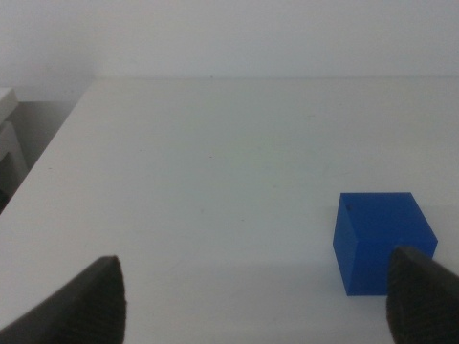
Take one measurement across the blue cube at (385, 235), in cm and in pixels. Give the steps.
Actual span ≈ 6.8 cm
Endpoints: (385, 193), (385, 293)
Apparent span = 293 − 193 = 100 px
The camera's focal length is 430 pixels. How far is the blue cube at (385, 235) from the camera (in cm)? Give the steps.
Distance from the camera = focal length × actual span / apparent span = 430 × 6.8 / 100 = 29.2 cm
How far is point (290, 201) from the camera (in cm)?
38.3
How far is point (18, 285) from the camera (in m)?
0.304
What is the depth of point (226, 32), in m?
0.582
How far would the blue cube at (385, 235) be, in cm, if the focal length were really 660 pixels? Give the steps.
Distance from the camera = focal length × actual span / apparent span = 660 × 6.8 / 100 = 44.9 cm
